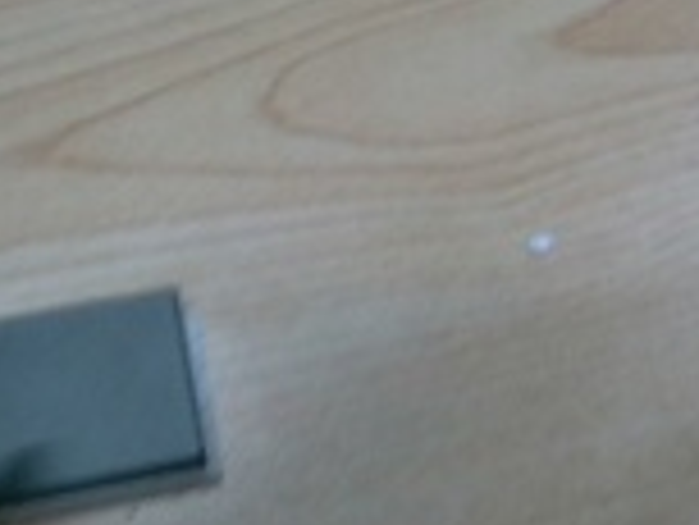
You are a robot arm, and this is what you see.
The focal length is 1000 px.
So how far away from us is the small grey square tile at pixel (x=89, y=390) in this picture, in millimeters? ~111 millimeters.
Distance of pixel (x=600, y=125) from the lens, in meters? ~0.135 meters.
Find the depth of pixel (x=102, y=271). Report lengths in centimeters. ~12.1 centimeters.
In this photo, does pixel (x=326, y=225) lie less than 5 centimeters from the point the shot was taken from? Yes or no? No.
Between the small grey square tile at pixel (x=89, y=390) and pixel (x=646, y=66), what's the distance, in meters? ~0.089 meters.
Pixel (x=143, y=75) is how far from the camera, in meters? ~0.138 meters.
